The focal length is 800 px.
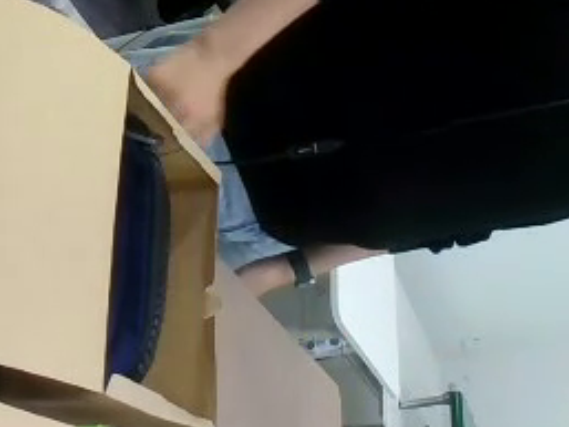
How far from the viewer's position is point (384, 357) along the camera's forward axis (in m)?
1.893

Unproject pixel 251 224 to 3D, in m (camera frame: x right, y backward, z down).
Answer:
(-0.042, -1.015, 0.014)

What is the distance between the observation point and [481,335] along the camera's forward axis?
3.896 meters

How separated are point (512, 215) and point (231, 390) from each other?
381 mm

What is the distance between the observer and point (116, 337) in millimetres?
538

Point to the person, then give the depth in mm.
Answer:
[477,54], 812 mm

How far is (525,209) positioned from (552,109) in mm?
135

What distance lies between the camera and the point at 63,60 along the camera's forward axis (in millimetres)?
509

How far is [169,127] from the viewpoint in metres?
0.632

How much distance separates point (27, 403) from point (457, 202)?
546 mm

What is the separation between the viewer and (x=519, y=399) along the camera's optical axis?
3.625 m

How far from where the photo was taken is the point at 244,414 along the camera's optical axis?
91.5 centimetres

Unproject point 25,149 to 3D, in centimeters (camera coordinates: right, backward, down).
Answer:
(-15.8, -47.0, -3.9)

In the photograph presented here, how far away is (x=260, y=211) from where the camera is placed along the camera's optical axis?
39.15 inches

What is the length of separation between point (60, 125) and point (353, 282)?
3.990 ft
